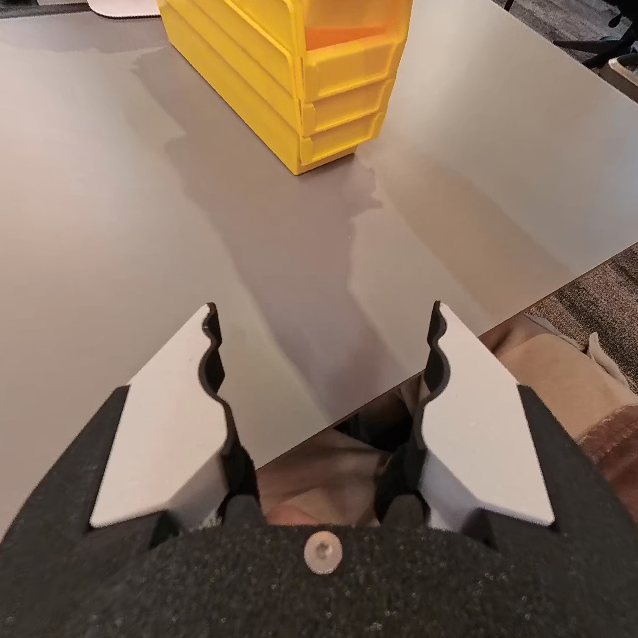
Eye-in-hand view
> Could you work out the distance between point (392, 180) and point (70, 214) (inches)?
roughly 11.6 inches
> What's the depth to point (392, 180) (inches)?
roughly 13.1 inches
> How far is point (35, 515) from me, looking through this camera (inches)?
roughly 2.3 inches
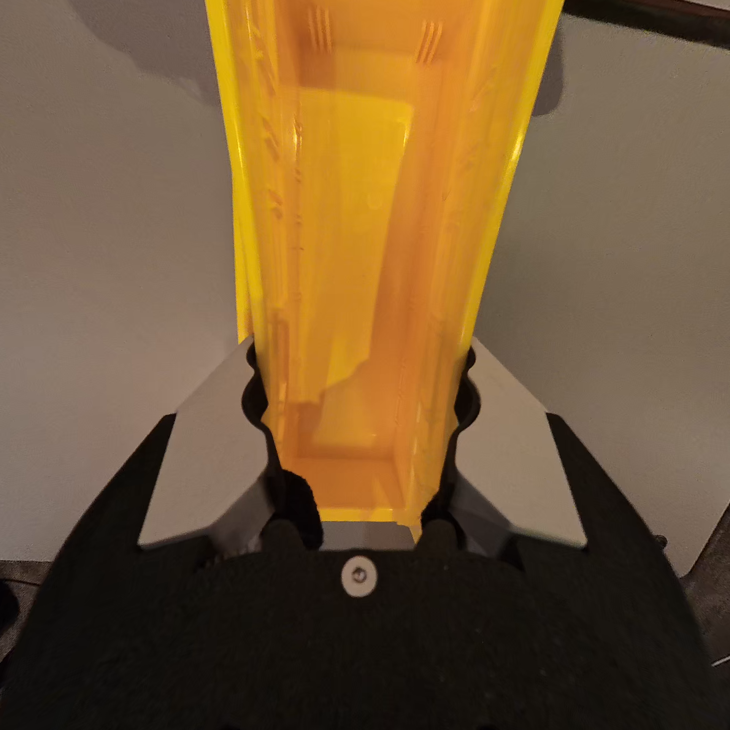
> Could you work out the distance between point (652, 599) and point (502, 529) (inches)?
roughly 0.9 inches
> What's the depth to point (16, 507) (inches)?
roughly 13.3 inches
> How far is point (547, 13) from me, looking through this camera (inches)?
roughly 3.7 inches
